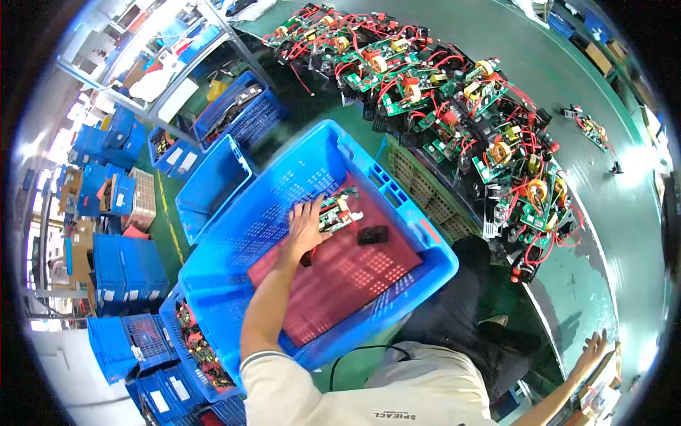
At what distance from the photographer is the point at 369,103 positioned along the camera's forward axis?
0.416 metres

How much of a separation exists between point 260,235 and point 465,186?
0.548 metres

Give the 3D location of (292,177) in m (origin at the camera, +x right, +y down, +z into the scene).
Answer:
(-0.129, -0.117, 0.499)

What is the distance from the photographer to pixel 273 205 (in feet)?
1.788

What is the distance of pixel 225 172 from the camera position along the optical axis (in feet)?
3.903

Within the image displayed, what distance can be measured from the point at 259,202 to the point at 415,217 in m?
0.363

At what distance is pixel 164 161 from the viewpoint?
1098 mm

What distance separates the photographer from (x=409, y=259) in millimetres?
620

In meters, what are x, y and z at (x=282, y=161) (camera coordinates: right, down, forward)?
(-0.137, -0.139, 0.434)

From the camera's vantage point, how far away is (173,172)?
1211 mm

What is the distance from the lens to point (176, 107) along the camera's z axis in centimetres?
82.9

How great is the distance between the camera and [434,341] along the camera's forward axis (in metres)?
0.467

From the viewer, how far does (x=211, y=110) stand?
3.904 feet

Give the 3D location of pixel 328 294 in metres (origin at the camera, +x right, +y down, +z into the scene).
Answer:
(-0.059, 0.213, 0.669)

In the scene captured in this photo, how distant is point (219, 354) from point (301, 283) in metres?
0.355

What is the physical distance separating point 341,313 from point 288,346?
0.746 feet
